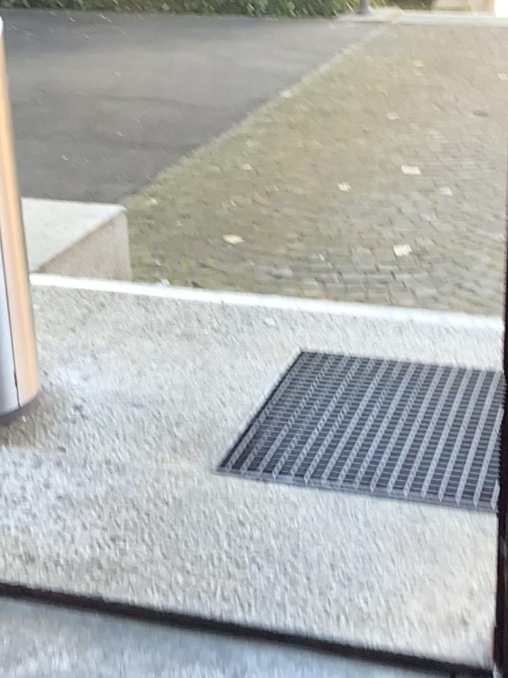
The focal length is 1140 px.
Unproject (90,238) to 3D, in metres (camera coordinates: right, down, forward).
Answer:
(-0.64, -0.39, 4.51)

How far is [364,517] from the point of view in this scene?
2.62m

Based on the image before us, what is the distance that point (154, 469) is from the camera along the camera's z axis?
2.89 metres

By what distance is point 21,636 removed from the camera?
234cm

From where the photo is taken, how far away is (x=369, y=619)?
90.9 inches

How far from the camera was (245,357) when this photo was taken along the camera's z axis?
3540 millimetres

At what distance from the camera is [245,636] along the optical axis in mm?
2304

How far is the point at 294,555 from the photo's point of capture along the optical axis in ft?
8.25

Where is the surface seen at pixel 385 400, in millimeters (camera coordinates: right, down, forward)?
(365, 169, 3192)

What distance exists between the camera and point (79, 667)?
2.25 meters

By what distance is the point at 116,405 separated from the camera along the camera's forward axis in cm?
324
